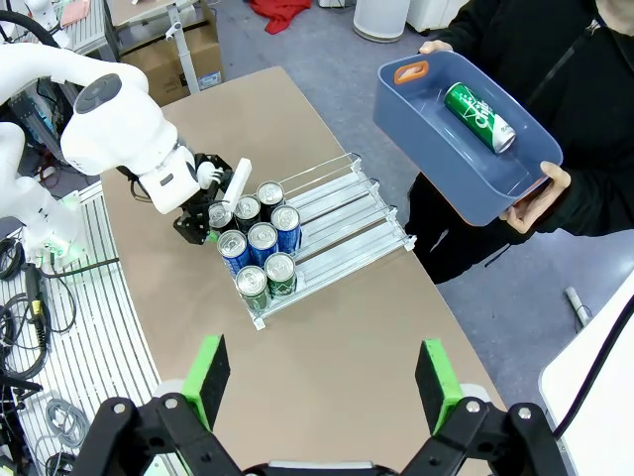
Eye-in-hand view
How far is the dispenser at pixel (352, 203) to pixel (375, 355)? A rough figure will do. Reply in plain English.
Answer:
The segment joining the dispenser at pixel (352, 203) and pixel (375, 355) has a length of 34 centimeters.
How far into the scene is the dispenser at pixel (352, 203), counting from the camera? A rough figure will do. Reply in plain English.
Answer:
Along the camera's viewing axis, the dispenser at pixel (352, 203) is 80 centimeters out.
How far back from the lens is pixel (169, 308)? A rough figure will do. Reply in plain English.
Answer:
Judging by eye, pixel (169, 308) is 69 centimeters from the camera.
Pixel (375, 355) or pixel (409, 26), which one's closer? Reply in plain English.
Answer:
Of pixel (409, 26) and pixel (375, 355), the camera is closer to pixel (375, 355).
how far away is pixel (368, 273) from the camera in this shot
A rough figure will do. Reply in plain English.
Answer:
The camera is separated from pixel (368, 273) by 74 centimeters.
For this image, determine the depth of pixel (288, 405). A rough figure will do. Reply in plain English.
Answer:
The camera is separated from pixel (288, 405) by 63 centimeters.
Distance of pixel (440, 289) from the lens? A rough figure will do. Reply in plain English.
Answer:
Looking through the camera, pixel (440, 289) is about 170 centimeters away.
Camera distance of pixel (329, 122)? A rough figure will do. Reply in plain English.
Answer:
Along the camera's viewing axis, pixel (329, 122) is 202 centimeters out.
